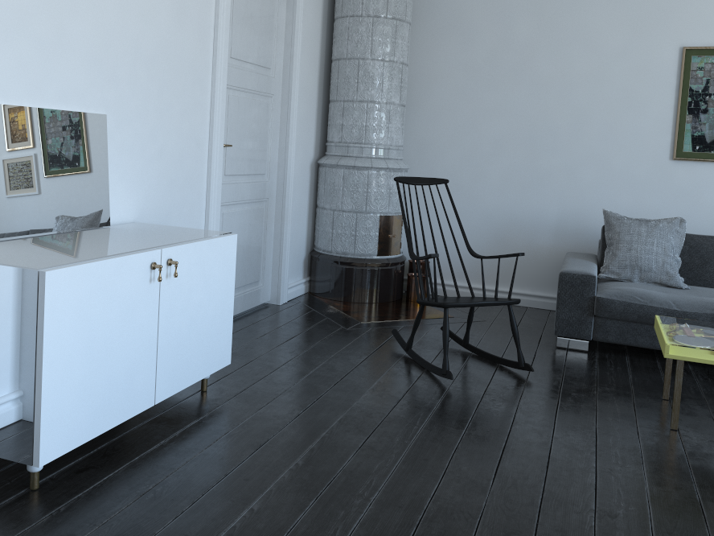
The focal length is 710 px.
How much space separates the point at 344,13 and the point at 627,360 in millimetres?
3113

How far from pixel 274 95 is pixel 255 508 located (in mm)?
3154

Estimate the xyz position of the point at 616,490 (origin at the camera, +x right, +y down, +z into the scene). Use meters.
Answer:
(0.92, 0.79, 2.63)

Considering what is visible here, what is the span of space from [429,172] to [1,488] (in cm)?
408

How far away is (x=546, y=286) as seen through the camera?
5565 mm

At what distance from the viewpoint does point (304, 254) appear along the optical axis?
5527 mm

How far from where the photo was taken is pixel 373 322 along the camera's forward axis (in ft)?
15.8

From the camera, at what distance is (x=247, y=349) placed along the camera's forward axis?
13.2 feet

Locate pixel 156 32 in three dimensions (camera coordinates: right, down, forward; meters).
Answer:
(-0.99, -1.15, 3.38)

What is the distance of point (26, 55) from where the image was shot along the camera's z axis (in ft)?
8.66

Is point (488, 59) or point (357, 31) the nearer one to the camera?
point (357, 31)

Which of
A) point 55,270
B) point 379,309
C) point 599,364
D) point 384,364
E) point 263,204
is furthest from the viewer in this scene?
point 379,309

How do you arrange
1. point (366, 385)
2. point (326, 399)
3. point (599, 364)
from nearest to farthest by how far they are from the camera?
point (326, 399), point (366, 385), point (599, 364)

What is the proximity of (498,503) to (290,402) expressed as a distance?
112 cm

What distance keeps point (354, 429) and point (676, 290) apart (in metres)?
2.60

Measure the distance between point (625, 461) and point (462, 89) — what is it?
3.45 meters

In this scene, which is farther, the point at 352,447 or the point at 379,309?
the point at 379,309

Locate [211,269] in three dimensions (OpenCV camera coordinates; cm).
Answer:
(-63, 0, 307)

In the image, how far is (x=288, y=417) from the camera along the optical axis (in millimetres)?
3091

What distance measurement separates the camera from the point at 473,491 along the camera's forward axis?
2.55 metres

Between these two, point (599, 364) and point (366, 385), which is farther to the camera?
point (599, 364)

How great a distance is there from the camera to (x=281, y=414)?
10.2ft

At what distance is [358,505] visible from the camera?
2.40m
